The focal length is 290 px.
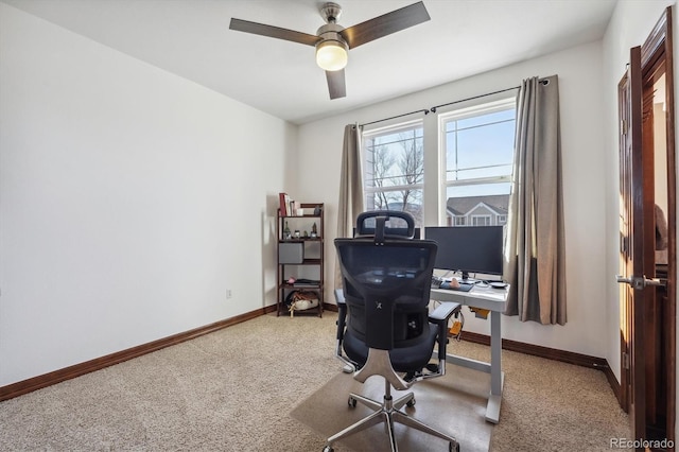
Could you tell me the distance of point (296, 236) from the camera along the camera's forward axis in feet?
13.4

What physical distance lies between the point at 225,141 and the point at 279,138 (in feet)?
3.02

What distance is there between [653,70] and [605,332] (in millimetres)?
2003

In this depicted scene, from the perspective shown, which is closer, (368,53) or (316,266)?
(368,53)

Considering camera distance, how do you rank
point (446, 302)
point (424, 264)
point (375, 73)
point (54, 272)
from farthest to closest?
1. point (375, 73)
2. point (54, 272)
3. point (446, 302)
4. point (424, 264)

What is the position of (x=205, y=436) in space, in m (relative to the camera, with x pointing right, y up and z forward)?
(-0.77, -1.20, 1.65)

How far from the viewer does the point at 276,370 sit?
242 centimetres

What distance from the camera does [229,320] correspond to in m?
3.50

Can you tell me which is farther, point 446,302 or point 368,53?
point 368,53

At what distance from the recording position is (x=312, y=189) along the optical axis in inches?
170

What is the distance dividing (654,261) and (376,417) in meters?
1.54

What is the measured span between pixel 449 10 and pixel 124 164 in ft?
9.72

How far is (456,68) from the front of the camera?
2.85 meters

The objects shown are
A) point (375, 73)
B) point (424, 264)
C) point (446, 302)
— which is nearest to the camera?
point (424, 264)

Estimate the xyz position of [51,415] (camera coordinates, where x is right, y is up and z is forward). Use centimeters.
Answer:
(-183, -120, 184)

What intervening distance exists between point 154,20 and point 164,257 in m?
2.04

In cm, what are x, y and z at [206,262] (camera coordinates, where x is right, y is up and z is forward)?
(-152, -42, 331)

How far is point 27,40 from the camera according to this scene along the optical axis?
2.11 meters

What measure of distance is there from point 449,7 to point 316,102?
6.35ft

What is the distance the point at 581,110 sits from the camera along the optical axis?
2.48m

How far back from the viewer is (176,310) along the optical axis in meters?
3.01

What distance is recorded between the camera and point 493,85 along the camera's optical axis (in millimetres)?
2895

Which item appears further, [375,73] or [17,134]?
[375,73]
